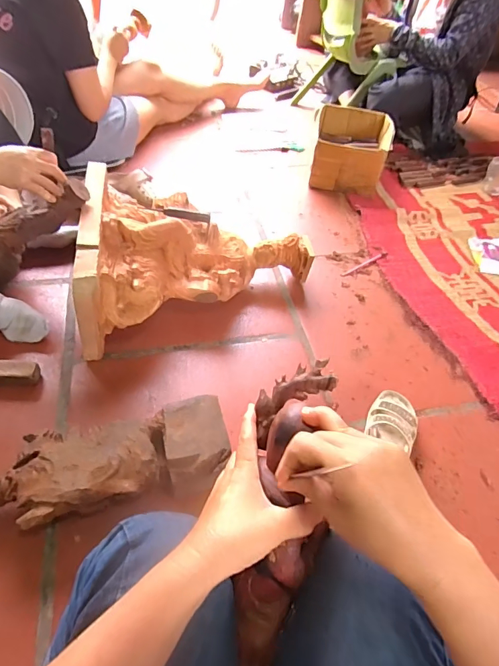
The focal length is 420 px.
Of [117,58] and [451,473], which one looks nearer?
[451,473]

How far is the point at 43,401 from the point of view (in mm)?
816

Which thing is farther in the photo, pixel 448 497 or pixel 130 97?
pixel 130 97

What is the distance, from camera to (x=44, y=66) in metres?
1.113

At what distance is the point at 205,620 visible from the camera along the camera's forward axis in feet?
1.104

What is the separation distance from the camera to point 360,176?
4.400 feet

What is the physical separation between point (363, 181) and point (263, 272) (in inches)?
20.33

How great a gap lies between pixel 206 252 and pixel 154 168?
56.5 cm

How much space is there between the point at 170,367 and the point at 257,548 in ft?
1.951

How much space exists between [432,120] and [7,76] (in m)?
1.403

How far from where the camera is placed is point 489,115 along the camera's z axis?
6.182 ft

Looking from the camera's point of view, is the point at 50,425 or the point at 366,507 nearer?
the point at 366,507

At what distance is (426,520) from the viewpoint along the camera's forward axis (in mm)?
273

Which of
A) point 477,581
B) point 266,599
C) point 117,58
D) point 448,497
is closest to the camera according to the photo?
point 477,581

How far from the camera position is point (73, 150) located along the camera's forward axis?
4.168ft

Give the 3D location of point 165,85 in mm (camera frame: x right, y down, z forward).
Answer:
(-300, -889, 1514)

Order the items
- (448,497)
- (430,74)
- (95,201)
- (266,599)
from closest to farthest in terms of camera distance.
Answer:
(266,599) < (448,497) < (95,201) < (430,74)

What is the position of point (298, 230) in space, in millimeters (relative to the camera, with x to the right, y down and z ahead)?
(143, -302, 1241)

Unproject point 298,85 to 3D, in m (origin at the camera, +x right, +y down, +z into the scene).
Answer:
(0.220, -1.117, 1.902)

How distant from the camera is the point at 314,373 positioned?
40.6 centimetres

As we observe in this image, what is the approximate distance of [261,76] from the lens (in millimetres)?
1822

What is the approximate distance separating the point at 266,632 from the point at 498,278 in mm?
1097

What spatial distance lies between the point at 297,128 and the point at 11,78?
99.2 cm
